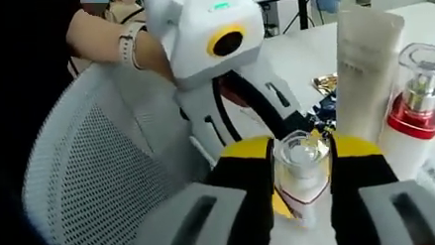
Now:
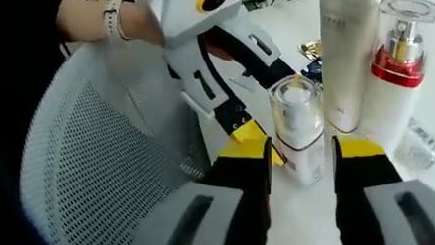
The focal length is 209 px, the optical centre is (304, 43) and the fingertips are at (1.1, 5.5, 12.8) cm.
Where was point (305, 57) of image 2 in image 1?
[318, 91]
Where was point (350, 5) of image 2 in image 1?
[368, 52]
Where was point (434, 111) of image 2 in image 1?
out of view
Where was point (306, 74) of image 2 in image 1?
[318, 111]
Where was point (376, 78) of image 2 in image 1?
[391, 129]
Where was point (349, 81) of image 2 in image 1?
[364, 128]
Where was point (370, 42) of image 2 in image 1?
[387, 89]
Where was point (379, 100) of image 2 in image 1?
[393, 150]
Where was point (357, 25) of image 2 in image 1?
[375, 73]
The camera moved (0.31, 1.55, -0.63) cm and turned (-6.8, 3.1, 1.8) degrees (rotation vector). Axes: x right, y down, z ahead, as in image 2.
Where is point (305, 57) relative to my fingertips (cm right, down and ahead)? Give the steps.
Same point in image 1: (318, 91)
Lens distortion: small
Without the rotation = (318, 91) rotated by (6.8, -3.1, -1.8) degrees = (308, 65)
Disparity in y = 65 - 57 = 8 px, too small to triangulate
Depth by eye ≈ 37.6 cm
Right of the camera = (x - centre x) * depth / focal length = (305 - 304) * 37.6 / 209 = 0.2 cm
Down from the camera = (y - centre y) * depth / focal length = (57 - 43) * 37.6 / 209 = 2.5 cm
From the fingertips = (right, down, depth) - fingertips = (0.2, 2.5, 37.6) - (1.1, 5.5, 12.8) = (-0.9, -3.0, 24.8) cm
Would closing now pinch that exact spot? no
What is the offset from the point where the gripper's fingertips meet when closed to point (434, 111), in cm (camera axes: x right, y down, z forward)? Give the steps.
Same point in image 1: out of view, so can't triangulate
Depth by eye ≈ 23.0 cm
Right of the camera ≈ 17.4 cm
Down from the camera ≈ 9.2 cm
From the fingertips = (right, down, depth) - fingertips = (17.4, 9.2, 23.0) - (1.1, 5.5, 12.8) = (16.3, 3.7, 10.2) cm
Would closing now pinch that exact spot? no
